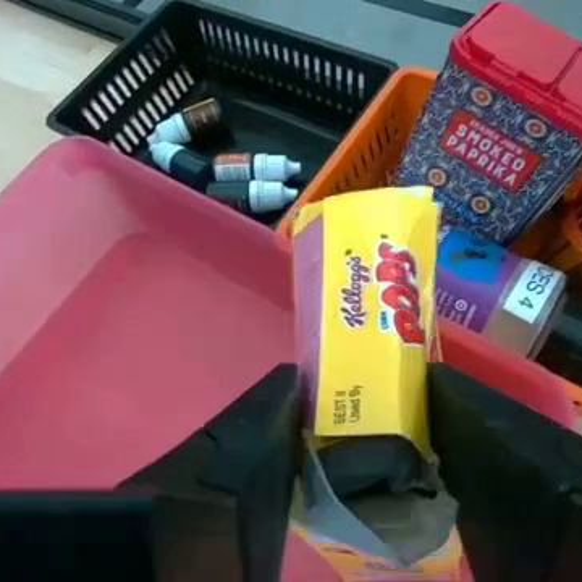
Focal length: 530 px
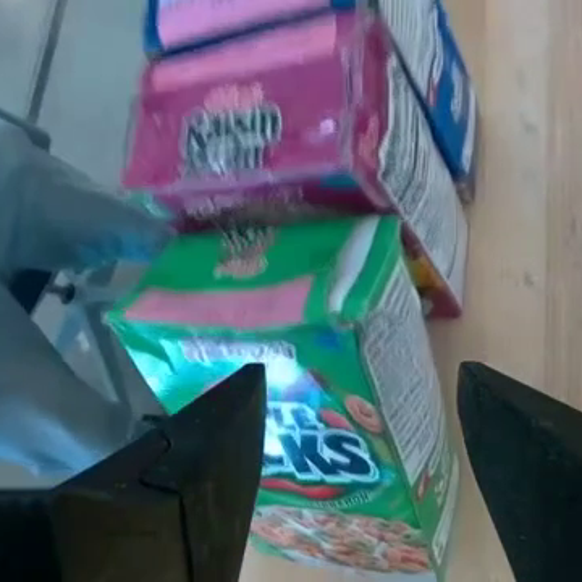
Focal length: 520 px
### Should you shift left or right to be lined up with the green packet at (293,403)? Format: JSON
{"answer": "left"}

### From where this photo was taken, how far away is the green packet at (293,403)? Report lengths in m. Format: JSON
{"answer_m": 0.128}

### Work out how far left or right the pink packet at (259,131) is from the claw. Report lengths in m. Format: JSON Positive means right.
{"right_m": -0.022}

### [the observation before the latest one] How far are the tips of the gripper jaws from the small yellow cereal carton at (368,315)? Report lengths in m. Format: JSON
{"answer_m": 0.018}

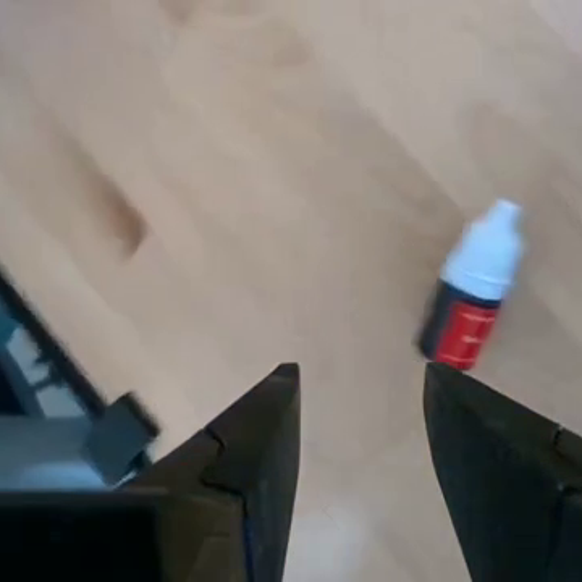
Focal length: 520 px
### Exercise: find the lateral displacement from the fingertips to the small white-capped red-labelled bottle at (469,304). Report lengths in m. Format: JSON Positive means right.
{"right_m": 0.033}

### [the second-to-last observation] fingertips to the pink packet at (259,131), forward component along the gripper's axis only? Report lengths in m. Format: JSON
{"answer_m": 0.033}

